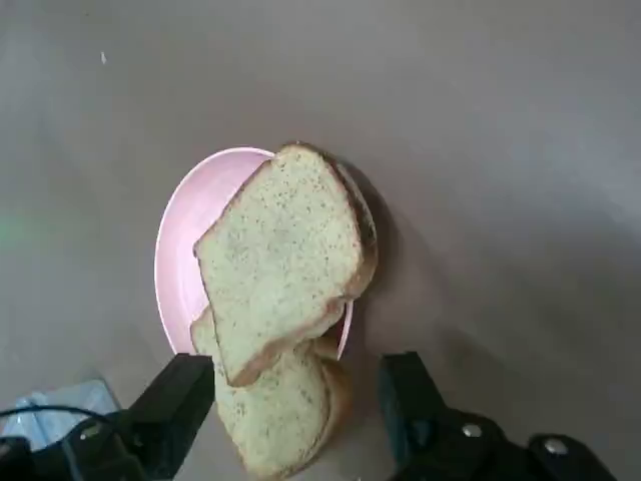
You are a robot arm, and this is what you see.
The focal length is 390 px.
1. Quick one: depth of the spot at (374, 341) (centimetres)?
26.0 centimetres.
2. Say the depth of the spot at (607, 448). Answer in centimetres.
19.2 centimetres.
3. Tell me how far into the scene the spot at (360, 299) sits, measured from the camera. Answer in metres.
0.265 metres.
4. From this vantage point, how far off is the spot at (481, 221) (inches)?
8.7 inches.
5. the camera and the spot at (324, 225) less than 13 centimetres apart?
No.
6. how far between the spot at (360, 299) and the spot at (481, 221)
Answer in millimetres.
93 millimetres.
